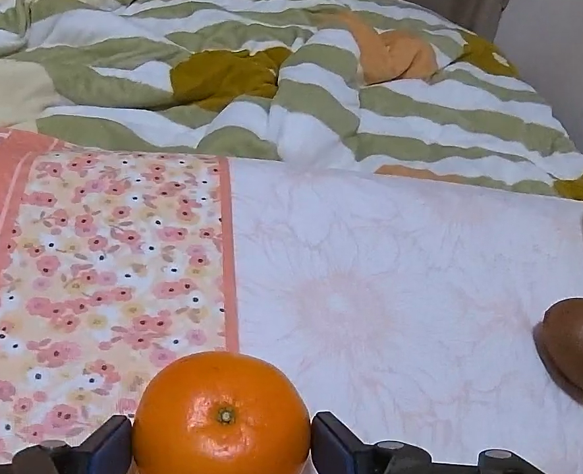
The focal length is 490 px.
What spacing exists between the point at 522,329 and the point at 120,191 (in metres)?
0.230

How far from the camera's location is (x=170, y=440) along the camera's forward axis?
0.127 meters

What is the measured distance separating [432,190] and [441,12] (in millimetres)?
1329

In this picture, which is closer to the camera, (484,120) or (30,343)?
(30,343)

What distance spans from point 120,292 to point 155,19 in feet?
2.375

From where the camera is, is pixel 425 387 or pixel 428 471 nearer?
pixel 428 471

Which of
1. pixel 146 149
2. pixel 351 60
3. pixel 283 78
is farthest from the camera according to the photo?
pixel 351 60

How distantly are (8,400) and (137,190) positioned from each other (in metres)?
0.127

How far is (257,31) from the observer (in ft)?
2.606

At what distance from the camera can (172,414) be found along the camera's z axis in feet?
0.428

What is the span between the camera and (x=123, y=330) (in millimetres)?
193

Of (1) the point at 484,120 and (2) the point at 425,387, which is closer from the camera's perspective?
(2) the point at 425,387

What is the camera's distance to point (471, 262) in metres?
0.276

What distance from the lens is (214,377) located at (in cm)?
13.9

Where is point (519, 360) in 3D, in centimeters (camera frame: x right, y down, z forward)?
(12.3, 6.1, 23.7)

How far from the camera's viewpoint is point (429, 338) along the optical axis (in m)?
0.231

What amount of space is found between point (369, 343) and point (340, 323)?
0.055 feet

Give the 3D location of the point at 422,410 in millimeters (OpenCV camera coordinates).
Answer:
(60, 74, 204)

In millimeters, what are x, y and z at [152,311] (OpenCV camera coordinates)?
(-59, 31, 203)

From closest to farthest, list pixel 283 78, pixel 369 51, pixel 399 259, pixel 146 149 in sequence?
1. pixel 399 259
2. pixel 146 149
3. pixel 283 78
4. pixel 369 51

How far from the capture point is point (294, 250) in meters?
0.246

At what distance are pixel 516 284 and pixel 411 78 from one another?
662 millimetres

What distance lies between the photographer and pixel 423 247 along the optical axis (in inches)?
10.74
